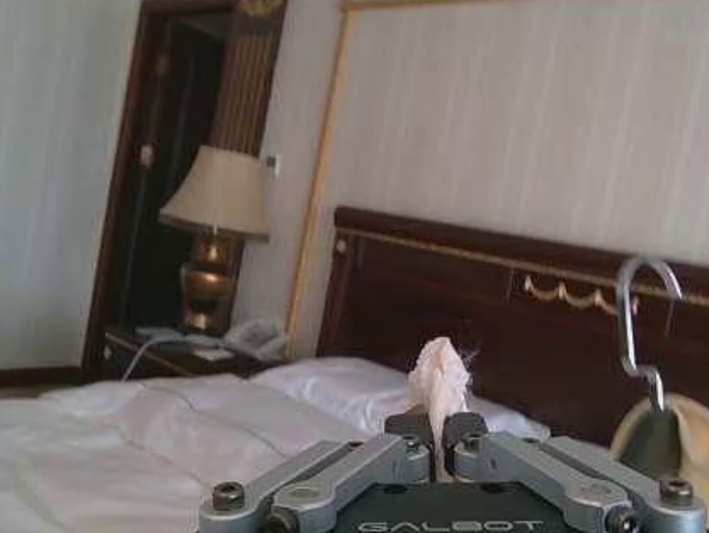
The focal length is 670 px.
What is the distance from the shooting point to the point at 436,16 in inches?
92.40

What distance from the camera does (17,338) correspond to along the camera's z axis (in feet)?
11.547

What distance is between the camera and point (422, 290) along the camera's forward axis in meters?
2.239

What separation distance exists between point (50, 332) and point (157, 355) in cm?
161.0

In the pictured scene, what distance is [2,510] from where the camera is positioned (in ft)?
3.468

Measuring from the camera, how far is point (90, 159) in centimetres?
363.0

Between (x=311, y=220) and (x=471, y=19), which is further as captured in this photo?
(x=311, y=220)

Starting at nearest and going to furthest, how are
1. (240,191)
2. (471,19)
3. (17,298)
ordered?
(471,19), (240,191), (17,298)

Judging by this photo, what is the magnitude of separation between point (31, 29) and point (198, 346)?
192.1 cm

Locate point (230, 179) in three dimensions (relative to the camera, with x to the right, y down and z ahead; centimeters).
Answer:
(-46.9, -33.0, 258.4)

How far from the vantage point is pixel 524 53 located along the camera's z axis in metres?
2.105

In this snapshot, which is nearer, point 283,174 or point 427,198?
point 427,198

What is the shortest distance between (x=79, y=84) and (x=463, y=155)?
7.427 feet

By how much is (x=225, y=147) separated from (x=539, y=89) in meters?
1.527

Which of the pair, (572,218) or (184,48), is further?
(184,48)

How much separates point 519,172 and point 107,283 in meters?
2.484

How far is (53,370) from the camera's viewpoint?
3669 mm

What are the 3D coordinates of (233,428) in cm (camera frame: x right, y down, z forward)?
(-25.8, 34.8, 145.7)

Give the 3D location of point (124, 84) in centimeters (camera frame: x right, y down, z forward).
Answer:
(-123.6, -98.4, 369.4)

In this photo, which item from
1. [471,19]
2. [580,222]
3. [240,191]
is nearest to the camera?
[580,222]

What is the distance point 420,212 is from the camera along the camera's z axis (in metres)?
2.330

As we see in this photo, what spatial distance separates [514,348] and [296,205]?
114.1 centimetres

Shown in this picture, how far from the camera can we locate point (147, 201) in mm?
3716
